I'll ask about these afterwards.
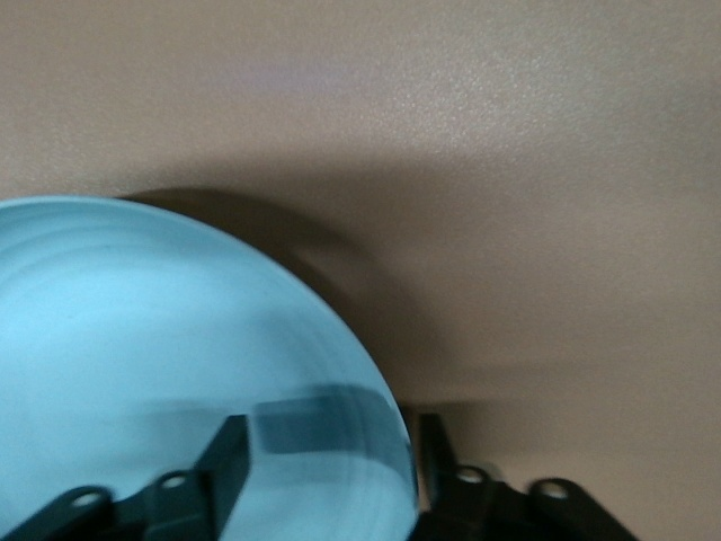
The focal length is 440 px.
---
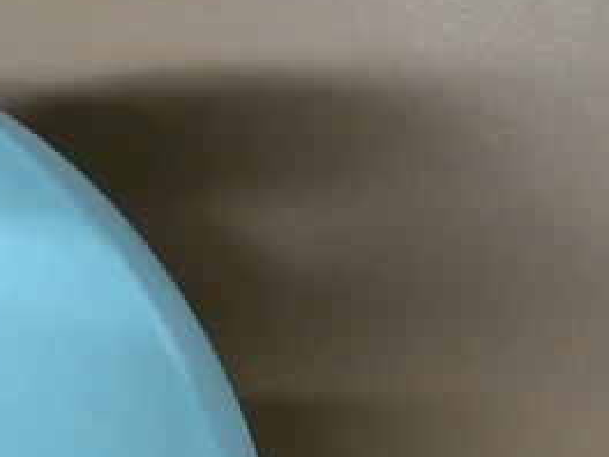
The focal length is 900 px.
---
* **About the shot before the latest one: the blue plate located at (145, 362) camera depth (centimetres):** 16
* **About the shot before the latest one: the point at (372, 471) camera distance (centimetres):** 16
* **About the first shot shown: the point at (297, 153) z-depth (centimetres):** 14
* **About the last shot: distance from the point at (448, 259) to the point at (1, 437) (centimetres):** 12
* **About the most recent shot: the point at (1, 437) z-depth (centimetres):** 21
